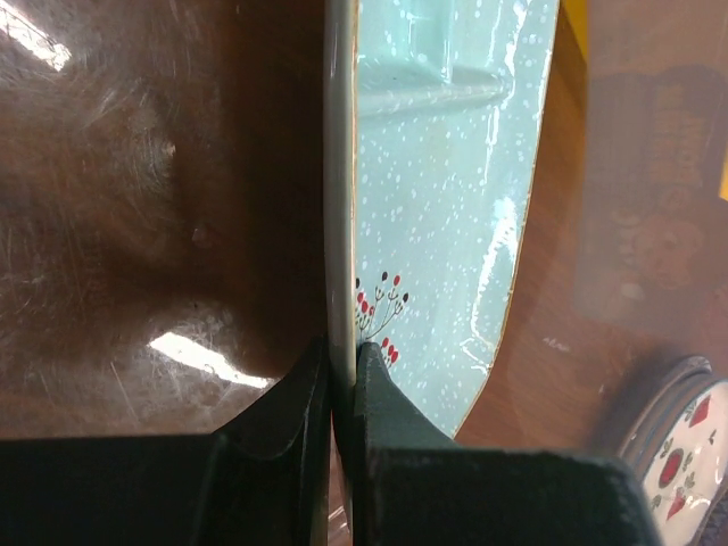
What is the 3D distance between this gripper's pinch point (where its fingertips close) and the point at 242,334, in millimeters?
50

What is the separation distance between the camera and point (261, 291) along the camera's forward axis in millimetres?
174

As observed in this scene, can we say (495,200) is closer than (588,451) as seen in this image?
No

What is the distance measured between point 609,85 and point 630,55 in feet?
0.041

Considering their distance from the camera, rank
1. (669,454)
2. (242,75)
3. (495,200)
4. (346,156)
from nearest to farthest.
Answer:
(346,156), (242,75), (495,200), (669,454)

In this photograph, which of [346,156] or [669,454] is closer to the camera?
[346,156]

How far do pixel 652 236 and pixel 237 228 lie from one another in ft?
0.540

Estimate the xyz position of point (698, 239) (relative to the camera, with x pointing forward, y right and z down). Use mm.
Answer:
(166, 124, -14)

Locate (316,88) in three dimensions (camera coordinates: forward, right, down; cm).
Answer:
(16.4, -2.0, -7.0)

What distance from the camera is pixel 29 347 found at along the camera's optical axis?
0.136 m

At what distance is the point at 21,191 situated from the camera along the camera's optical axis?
12.5 centimetres

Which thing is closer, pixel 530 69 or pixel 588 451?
pixel 588 451

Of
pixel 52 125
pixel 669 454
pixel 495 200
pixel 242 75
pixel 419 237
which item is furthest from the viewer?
pixel 669 454

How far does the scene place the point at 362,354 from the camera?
12.7 cm

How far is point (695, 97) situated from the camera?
156 mm

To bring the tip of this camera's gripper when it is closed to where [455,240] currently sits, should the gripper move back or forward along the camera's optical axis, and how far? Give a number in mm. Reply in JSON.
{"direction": "forward", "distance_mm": 44}

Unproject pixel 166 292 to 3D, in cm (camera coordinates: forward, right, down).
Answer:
(15.4, -7.2, 0.6)

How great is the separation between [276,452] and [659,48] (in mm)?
187

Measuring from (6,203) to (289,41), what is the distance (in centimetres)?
10.1

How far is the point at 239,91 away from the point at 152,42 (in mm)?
28

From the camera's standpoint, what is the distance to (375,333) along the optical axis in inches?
6.36

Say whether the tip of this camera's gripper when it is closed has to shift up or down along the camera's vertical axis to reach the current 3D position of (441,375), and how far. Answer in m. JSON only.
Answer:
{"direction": "down", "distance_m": 0.021}

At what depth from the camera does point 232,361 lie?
17.5cm

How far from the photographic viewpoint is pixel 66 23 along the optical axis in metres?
0.121

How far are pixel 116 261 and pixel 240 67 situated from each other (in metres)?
0.076

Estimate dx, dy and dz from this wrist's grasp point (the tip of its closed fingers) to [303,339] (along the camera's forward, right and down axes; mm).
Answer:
(43, -21, 3)

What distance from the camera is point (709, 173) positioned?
160mm
